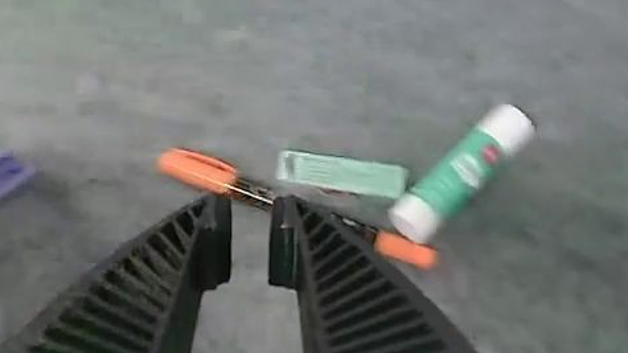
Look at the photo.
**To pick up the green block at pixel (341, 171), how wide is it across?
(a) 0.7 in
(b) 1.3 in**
(a)

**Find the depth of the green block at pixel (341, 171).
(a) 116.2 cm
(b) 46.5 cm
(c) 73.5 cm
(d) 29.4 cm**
(d)

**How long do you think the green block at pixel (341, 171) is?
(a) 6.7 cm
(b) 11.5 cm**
(a)

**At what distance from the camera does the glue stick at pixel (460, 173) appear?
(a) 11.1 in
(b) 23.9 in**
(a)

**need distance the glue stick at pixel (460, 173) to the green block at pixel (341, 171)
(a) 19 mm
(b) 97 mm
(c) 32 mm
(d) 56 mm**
(d)

